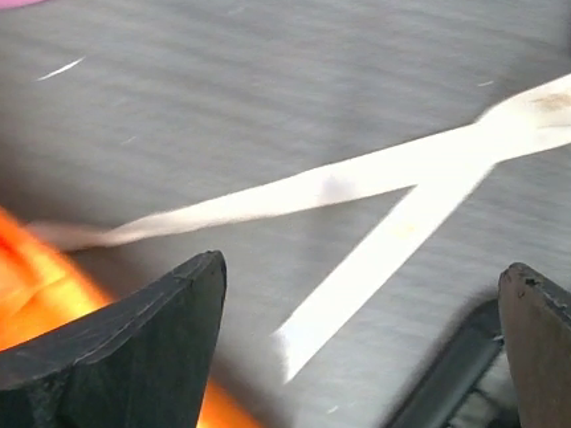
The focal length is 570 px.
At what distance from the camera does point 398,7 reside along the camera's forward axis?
33.0 centimetres

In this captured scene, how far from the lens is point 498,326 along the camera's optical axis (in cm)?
29.9

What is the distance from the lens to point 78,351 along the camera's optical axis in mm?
87

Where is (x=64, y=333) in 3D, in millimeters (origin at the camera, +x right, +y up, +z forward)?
(-35, -19, 98)

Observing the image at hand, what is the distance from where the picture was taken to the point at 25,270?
0.996 ft

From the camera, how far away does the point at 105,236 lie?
36.1 cm

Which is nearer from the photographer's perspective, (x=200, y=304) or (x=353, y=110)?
(x=200, y=304)

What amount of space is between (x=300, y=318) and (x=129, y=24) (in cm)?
20.4

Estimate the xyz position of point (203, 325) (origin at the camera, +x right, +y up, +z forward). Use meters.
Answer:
(-0.018, -0.025, 0.134)

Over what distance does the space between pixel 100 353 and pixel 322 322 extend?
25.9 centimetres

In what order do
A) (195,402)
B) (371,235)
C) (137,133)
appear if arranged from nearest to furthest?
1. (195,402)
2. (371,235)
3. (137,133)

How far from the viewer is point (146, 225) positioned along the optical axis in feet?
1.170

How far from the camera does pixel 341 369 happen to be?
0.335 metres

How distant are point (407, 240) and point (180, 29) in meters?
0.185

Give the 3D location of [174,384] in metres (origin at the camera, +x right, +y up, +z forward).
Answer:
(-0.021, -0.033, 0.114)

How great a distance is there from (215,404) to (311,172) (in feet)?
0.453

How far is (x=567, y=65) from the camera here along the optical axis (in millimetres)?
312

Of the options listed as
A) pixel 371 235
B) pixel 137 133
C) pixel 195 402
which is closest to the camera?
pixel 195 402

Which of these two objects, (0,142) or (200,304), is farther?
(0,142)

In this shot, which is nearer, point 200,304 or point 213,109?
point 200,304

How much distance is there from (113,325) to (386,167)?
25.1 cm

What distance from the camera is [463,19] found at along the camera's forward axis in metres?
0.323

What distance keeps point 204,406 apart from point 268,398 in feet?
0.152
